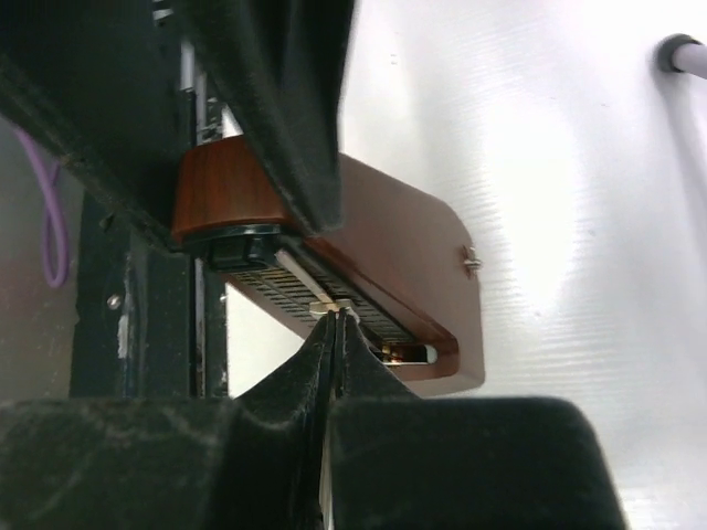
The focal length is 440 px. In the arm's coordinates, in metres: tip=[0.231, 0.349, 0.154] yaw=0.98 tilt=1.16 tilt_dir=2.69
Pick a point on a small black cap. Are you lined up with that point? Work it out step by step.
Small black cap: pixel (668, 46)
Where the gripper would land if lowered straight down: (377, 338)
Gap right in the picture ≈ 0.165 m
Gap up in the picture ≈ 0.169 m
Picture right, in the arm's axes = (cos(yaw), sin(yaw)) = (cos(0.98), sin(0.98)) = (0.557, 0.830)
Picture up, in the arm's axes = (-sin(yaw), cos(yaw)) = (-0.830, 0.557)
Move = gap right × picture right + gap up × picture up = 0.165 × (0.557, 0.830) + 0.169 × (-0.830, 0.557) = (-0.048, 0.231) m
New position = tip + move = (0.231, 0.349) + (-0.048, 0.231) = (0.183, 0.580) m
Length of the move = √((-0.048)² + 0.231²) = 0.236 m
Lined up (within 0.02 m)? 0.236 ≥ 0.02, so no
